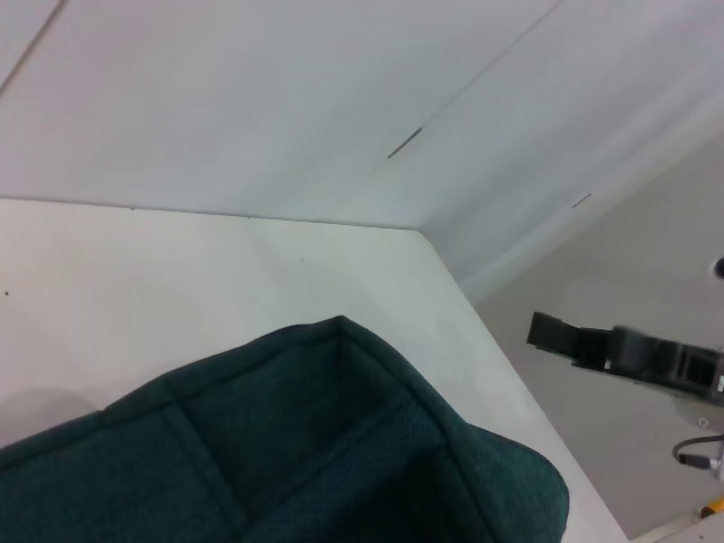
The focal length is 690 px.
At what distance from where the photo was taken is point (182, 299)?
0.481m

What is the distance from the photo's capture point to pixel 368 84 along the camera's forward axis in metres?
0.519

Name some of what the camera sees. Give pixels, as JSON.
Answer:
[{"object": "teal cloth", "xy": [329, 454]}]

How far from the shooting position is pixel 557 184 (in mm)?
1057

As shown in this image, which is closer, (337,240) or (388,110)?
(388,110)

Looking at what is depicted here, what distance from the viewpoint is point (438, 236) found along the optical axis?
38.87 inches

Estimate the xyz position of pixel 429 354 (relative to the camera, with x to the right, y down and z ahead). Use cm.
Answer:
(7.8, 8.5, 72.5)

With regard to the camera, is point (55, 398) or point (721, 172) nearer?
point (55, 398)

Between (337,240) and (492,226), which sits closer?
(337,240)

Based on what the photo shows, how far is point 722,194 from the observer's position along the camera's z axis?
1327mm

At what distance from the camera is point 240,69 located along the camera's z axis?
42.6 centimetres

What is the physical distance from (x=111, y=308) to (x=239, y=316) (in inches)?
4.32

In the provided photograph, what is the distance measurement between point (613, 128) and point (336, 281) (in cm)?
50.8

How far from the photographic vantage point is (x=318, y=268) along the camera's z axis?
0.652 m

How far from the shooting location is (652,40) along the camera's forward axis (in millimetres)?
731

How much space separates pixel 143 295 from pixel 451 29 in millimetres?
292

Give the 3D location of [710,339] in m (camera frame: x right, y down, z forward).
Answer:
(0.693, 0.128, 1.356)

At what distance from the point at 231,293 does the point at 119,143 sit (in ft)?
0.482
